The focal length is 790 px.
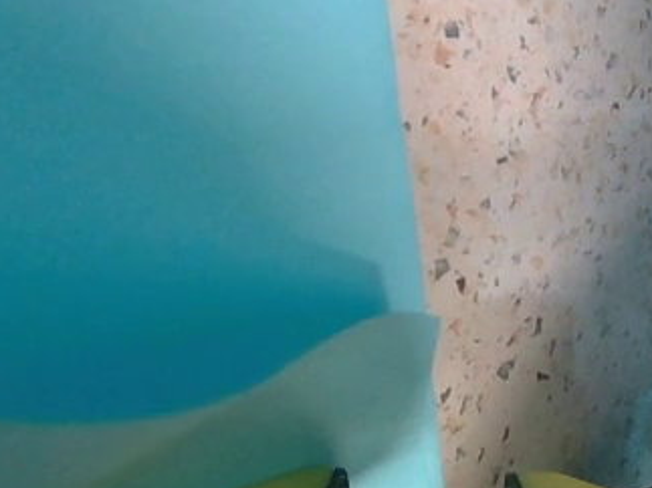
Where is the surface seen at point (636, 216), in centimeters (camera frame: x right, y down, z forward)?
(5.9, -0.5, 14.5)

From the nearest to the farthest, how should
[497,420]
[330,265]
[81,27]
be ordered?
[81,27] < [330,265] < [497,420]

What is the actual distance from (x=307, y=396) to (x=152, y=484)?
0.021 m

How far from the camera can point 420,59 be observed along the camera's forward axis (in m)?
0.097

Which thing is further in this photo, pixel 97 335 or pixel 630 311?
pixel 630 311

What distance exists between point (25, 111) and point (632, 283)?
4.72 inches

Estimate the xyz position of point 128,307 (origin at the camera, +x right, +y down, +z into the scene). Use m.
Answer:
(-0.019, 0.006, 0.077)

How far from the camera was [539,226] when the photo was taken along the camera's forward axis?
12.3cm

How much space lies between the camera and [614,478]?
0.530ft

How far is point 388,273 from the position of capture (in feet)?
0.331

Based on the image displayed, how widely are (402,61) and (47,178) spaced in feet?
0.147

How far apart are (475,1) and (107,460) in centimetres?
7.0

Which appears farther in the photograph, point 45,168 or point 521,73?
point 521,73

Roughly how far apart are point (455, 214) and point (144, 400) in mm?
49

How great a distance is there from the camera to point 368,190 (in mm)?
95

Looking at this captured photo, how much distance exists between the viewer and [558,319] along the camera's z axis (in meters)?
0.132

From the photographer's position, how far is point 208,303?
0.083 meters

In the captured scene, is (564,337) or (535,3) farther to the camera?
(564,337)

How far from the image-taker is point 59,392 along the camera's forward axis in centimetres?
7.4

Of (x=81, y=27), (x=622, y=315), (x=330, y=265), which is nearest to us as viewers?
(x=81, y=27)

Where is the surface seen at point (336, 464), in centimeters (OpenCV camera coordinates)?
(0.2, 2.8, 10.1)

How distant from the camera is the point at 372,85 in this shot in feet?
0.303
